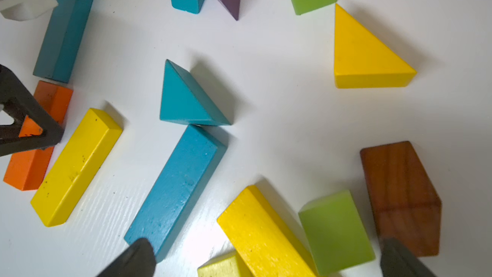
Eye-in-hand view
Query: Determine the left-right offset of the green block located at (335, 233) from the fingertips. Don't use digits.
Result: thirty-seven millimetres right
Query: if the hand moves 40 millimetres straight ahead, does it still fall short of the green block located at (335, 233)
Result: no
